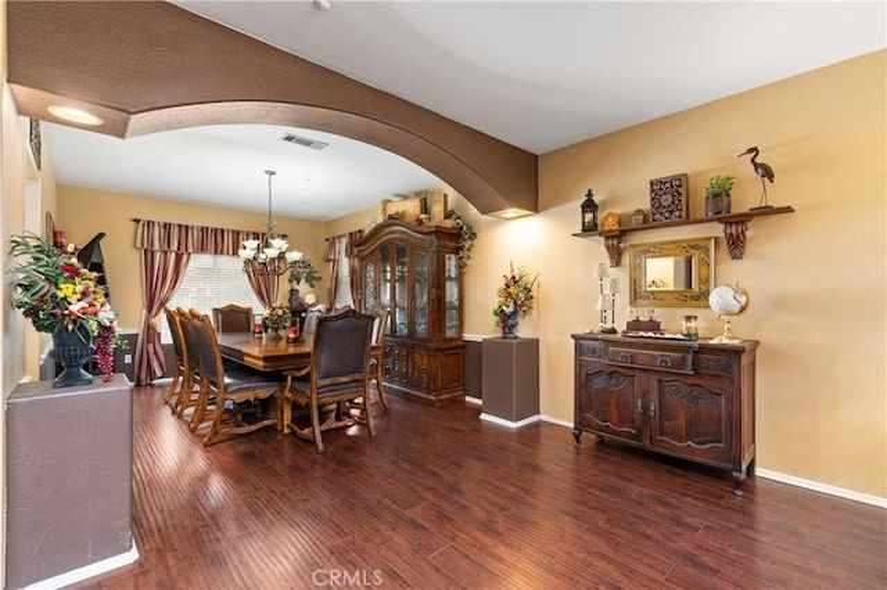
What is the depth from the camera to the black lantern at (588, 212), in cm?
371.1
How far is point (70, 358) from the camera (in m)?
1.920
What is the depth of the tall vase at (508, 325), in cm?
420.7
